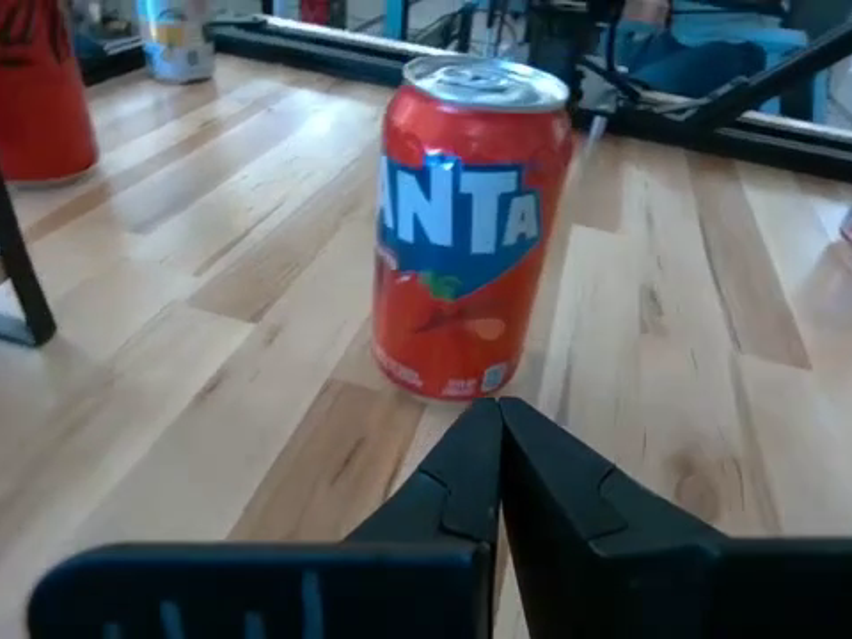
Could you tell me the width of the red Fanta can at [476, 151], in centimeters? 6.1 centimeters.
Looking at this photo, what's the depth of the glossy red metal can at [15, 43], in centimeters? 29.0 centimeters.
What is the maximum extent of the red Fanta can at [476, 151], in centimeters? 12.3 centimeters.
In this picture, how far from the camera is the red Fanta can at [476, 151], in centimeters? 17.0 centimeters.
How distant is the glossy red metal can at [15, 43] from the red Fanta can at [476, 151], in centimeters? 27.4 centimeters.
